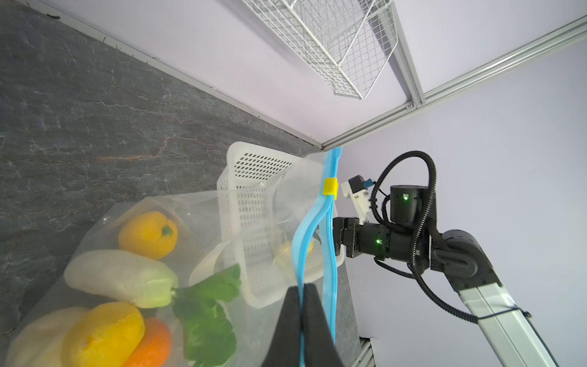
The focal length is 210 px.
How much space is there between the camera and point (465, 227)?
63.9 cm

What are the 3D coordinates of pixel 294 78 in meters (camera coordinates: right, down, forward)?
(-0.008, -0.254, 0.550)

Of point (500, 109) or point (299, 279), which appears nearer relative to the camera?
point (299, 279)

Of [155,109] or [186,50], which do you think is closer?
[155,109]

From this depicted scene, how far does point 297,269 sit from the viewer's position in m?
0.096

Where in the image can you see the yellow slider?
(330, 187)

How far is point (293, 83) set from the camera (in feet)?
1.862

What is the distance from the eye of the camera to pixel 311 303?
0.262ft

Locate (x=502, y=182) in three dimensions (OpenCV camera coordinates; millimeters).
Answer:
(597, 4, 600)

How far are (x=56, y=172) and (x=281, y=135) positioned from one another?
504 millimetres

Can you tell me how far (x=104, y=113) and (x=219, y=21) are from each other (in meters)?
0.247

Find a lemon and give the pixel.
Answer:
(105, 333)

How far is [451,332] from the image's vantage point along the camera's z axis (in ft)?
2.075

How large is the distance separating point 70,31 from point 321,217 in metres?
0.471

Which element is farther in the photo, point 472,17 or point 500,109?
point 500,109

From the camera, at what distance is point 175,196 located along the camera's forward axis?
36.5 centimetres

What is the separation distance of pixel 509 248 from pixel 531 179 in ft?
0.609

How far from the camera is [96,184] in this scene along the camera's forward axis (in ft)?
0.948

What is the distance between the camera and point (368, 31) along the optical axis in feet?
1.436

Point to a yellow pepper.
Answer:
(147, 235)
